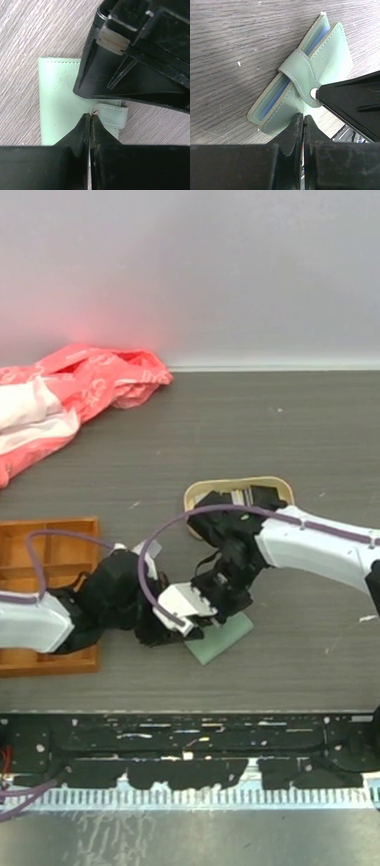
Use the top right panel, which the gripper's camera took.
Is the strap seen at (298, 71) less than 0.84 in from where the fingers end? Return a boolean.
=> false
